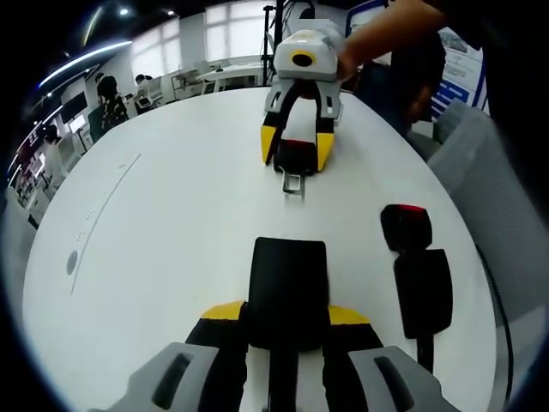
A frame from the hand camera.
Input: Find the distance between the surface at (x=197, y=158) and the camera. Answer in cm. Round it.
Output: Estimated at 24 centimeters.
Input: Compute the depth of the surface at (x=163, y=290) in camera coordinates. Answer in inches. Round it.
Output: 5 inches.
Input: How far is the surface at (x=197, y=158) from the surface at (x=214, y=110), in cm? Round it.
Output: 25 centimeters
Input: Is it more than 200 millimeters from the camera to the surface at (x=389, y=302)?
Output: no
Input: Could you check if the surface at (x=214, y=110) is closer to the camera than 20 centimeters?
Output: no
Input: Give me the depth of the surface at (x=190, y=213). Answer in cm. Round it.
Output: Estimated at 18 centimeters.
